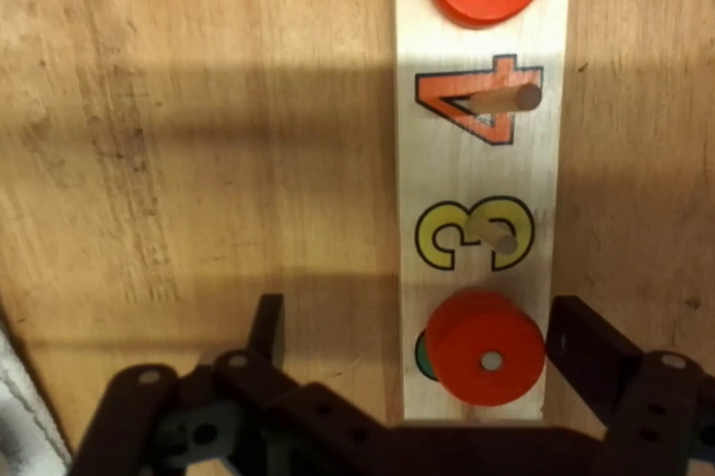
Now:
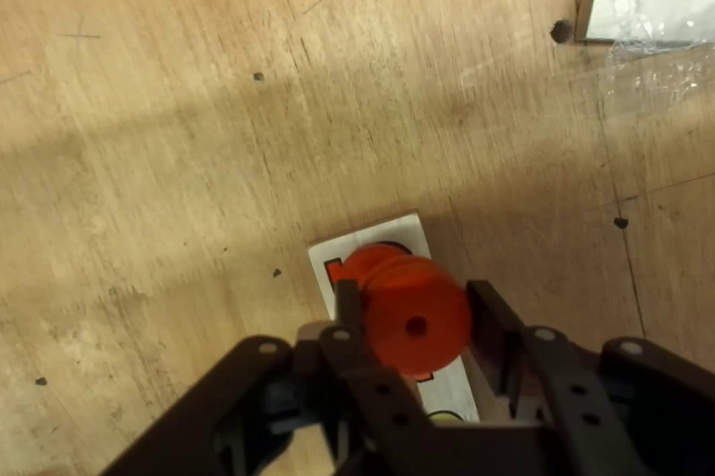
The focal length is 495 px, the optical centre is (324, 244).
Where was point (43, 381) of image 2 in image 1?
out of view
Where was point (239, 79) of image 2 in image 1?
out of view
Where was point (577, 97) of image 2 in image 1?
out of view
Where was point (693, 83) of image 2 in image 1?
out of view
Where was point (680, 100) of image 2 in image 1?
out of view
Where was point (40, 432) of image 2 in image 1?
out of view
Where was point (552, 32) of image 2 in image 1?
out of view
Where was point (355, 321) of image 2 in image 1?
on the gripper
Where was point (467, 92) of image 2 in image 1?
out of view
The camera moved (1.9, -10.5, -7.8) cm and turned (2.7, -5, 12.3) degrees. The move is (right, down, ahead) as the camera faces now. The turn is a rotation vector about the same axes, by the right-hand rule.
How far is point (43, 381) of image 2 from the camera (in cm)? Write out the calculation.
Match in image 1: out of view, so can't triangulate
Depth by eye: about 26.6 cm
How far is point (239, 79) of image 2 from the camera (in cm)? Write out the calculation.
Match in image 1: out of view, so can't triangulate
Depth by eye: about 22.3 cm
